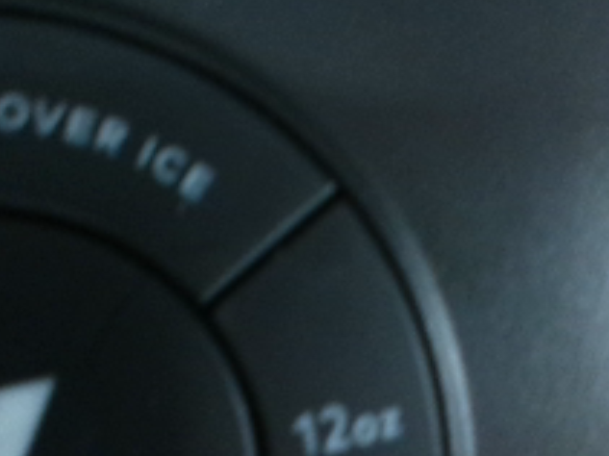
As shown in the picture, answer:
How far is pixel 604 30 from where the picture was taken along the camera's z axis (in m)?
0.07

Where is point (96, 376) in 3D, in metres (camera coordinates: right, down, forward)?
(-0.014, 0.010, 0.060)

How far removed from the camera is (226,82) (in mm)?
64

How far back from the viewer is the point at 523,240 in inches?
2.67

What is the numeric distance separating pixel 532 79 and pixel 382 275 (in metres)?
0.02

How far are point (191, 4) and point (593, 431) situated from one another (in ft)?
0.14

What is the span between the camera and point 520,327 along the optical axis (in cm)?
6.7

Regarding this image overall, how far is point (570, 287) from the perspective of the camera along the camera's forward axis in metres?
0.07

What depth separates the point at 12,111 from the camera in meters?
0.06

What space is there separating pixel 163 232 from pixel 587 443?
0.04m

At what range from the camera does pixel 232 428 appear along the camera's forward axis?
0.06 m

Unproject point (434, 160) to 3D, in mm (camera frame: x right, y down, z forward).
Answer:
(10, -5, 67)

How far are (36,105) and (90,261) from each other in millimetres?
11

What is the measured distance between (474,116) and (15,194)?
0.112ft

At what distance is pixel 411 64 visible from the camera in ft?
0.22

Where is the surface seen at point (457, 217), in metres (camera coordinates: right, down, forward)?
(0.012, -0.001, 0.067)

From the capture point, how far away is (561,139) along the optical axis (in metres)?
0.07
